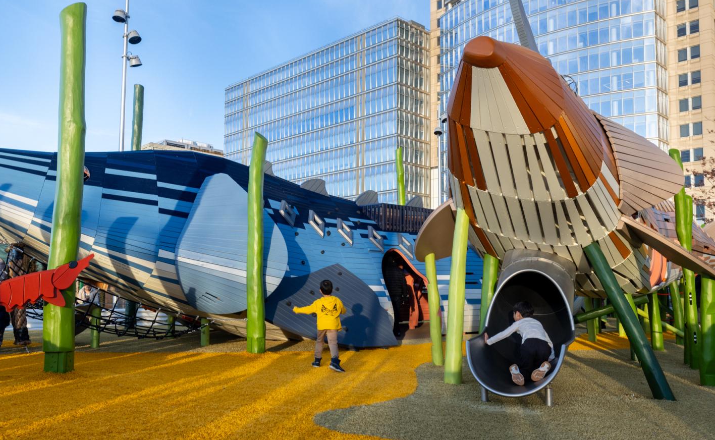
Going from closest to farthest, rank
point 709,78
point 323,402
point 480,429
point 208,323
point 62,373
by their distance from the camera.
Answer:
point 480,429
point 323,402
point 62,373
point 208,323
point 709,78

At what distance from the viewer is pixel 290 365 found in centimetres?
823

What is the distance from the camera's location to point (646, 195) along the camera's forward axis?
20.7 feet

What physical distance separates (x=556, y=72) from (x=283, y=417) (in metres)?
4.02

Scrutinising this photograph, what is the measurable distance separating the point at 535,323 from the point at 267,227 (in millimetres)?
4999

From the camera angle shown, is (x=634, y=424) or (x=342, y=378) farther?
(x=342, y=378)

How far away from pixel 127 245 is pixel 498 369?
5.69m

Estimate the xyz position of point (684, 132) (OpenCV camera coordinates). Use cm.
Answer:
(2477, -665, 4559)

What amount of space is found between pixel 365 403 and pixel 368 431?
45.3 inches

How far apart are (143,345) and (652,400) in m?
8.39

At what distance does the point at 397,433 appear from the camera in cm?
468

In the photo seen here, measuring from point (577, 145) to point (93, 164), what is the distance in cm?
698

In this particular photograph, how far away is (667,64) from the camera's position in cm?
4575

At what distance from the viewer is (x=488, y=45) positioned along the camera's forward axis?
15.8 feet

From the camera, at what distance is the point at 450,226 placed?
7.60 metres

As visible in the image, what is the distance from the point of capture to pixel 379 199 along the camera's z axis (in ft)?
189

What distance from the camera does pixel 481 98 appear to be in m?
5.27

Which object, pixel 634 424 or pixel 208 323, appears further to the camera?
pixel 208 323

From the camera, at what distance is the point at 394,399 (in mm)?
6073

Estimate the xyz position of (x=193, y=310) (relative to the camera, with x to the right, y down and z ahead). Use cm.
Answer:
(-279, 153, 962)

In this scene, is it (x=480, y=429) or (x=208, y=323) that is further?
(x=208, y=323)

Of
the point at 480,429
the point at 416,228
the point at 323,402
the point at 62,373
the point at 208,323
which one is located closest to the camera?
the point at 480,429

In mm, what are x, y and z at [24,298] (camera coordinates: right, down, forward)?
(-3900, 921, 6508)
